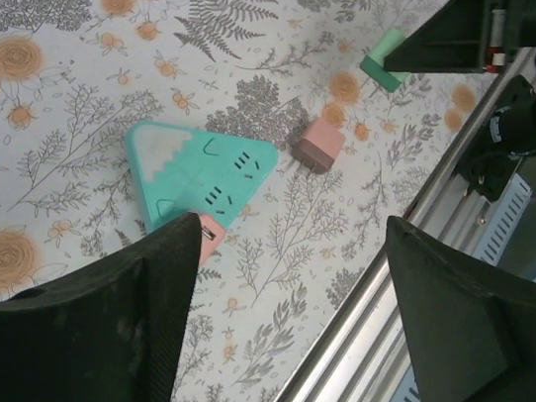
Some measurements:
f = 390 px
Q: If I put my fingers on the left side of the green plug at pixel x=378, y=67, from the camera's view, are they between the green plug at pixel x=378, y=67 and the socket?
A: Yes.
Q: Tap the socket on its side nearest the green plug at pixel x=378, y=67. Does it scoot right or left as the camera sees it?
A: Left.
